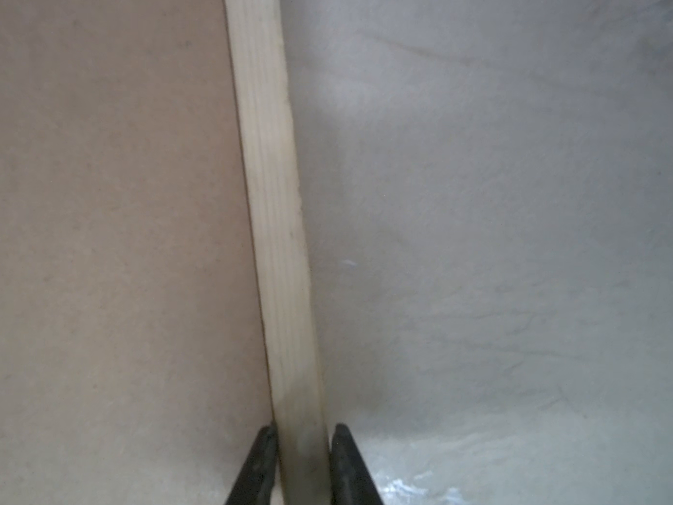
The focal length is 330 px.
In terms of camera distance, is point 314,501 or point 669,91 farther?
point 669,91

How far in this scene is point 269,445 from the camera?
0.267 feet

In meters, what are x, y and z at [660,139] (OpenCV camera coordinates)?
(0.107, -0.035, 0.122)

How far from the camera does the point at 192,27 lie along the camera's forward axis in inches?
4.09

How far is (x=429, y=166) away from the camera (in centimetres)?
11.4

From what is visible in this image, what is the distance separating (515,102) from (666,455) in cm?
12.5

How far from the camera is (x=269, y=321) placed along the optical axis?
89mm

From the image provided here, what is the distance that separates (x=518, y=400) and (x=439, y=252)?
0.055 m

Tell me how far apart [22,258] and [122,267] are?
1.31 inches

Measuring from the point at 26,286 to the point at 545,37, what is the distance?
0.188m

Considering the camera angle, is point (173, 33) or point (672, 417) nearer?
point (173, 33)

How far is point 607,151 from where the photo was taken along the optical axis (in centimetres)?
12.0

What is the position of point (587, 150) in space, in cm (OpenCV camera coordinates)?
(8.2, -3.2, 12.0)

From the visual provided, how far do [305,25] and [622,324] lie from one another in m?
0.142

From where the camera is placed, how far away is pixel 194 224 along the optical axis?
0.105 metres

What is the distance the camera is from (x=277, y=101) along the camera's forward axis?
0.293 feet

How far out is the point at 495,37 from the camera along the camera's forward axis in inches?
4.56

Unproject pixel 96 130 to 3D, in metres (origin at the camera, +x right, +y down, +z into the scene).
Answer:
(-0.079, -0.037, 0.101)

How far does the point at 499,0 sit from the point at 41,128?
155 millimetres

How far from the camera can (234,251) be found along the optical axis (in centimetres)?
10.6
